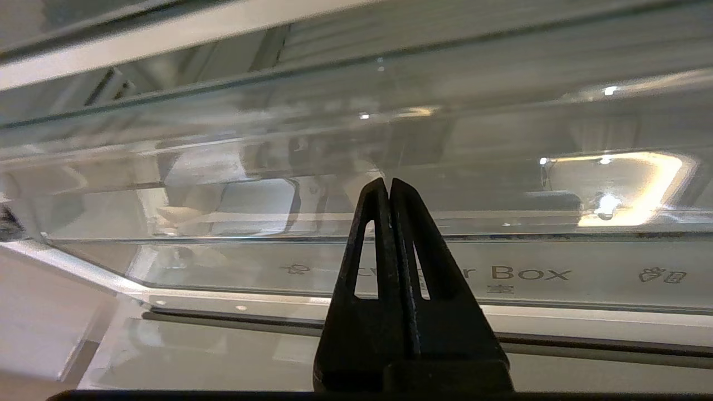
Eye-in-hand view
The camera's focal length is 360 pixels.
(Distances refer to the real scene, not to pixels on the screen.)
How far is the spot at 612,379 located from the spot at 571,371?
It's about 2.0cm.
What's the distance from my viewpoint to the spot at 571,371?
The camera is 19.8cm from the spot at 571,371.
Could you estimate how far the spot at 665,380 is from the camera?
Looks like 18.5cm.
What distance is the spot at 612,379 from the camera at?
Approximately 19.1cm.
